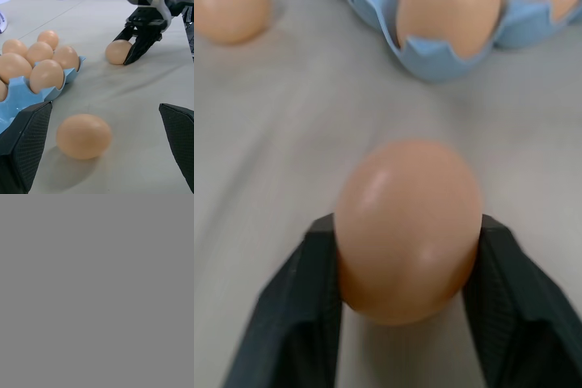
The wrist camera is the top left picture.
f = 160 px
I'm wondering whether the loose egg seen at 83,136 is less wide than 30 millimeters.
No

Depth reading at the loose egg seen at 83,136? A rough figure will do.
136 millimeters

